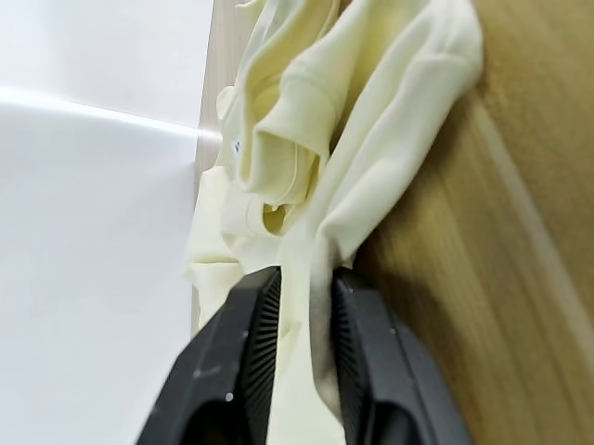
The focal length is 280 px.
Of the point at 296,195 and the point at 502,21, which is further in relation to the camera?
the point at 296,195

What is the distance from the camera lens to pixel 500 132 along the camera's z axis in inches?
2.84

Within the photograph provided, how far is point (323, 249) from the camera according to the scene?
0.271 feet

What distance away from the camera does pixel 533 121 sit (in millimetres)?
67

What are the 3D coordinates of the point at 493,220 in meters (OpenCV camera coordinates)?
(0.049, -0.005, 0.072)

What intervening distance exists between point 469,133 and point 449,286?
0.04m

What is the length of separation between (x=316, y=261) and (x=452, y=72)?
58 mm

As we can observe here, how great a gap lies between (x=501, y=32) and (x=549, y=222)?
0.05 metres

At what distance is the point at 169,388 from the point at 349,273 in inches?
1.99

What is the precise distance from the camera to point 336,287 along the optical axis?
0.08 meters

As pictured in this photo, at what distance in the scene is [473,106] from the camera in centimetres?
7.3

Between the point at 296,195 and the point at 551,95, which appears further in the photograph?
the point at 296,195

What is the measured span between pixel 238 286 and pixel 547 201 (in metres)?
0.08

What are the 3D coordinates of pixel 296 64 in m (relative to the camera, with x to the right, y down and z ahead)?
(-0.002, -0.054, 0.087)

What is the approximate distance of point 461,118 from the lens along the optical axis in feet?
0.25

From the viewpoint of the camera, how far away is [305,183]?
0.11m

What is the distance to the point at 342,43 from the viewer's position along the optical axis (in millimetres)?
85

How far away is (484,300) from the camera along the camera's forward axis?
73 mm

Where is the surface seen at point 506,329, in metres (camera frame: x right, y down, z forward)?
(0.051, 0.022, 0.070)

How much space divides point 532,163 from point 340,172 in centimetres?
4.8

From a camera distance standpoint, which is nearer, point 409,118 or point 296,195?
point 409,118
